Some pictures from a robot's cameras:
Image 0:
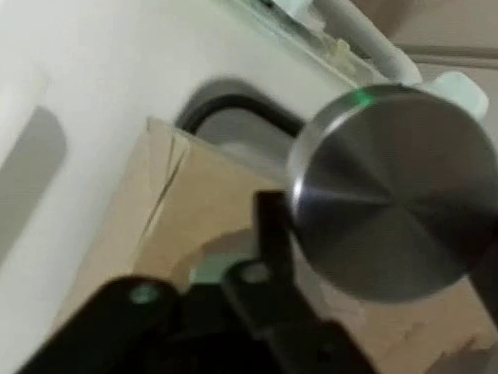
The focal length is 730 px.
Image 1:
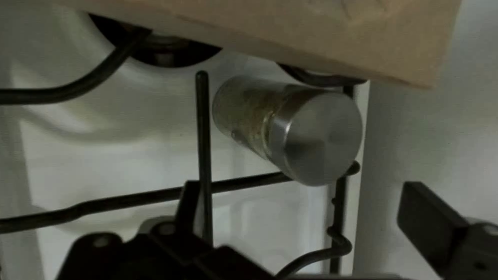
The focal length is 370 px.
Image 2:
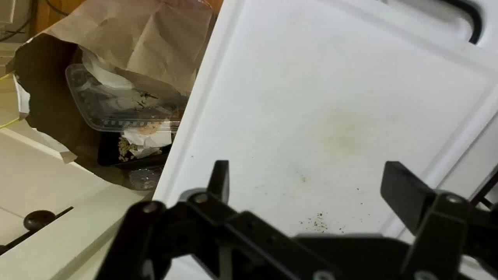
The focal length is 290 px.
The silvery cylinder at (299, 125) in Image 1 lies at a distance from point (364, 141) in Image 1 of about 7.3 in.
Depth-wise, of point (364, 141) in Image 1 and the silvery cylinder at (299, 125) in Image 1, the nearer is the silvery cylinder at (299, 125) in Image 1.
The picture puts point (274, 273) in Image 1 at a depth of 11.5 in.
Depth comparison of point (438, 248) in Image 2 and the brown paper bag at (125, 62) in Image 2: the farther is the brown paper bag at (125, 62) in Image 2.
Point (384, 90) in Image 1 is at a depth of 11.8 in.
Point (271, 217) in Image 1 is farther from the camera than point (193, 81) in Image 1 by 1.8 in.
